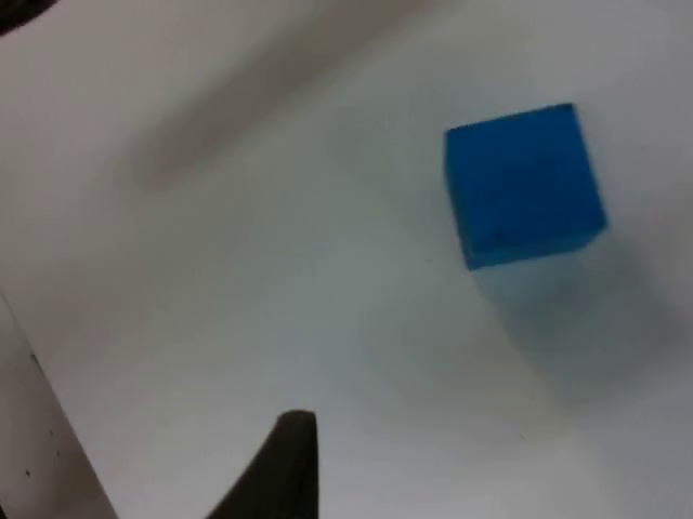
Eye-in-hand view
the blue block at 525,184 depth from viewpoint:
25.0cm.
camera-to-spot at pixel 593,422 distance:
28.1cm.
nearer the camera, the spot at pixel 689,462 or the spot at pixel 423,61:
The spot at pixel 689,462.
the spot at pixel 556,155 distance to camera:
24.9cm.
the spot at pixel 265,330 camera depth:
30.3cm.
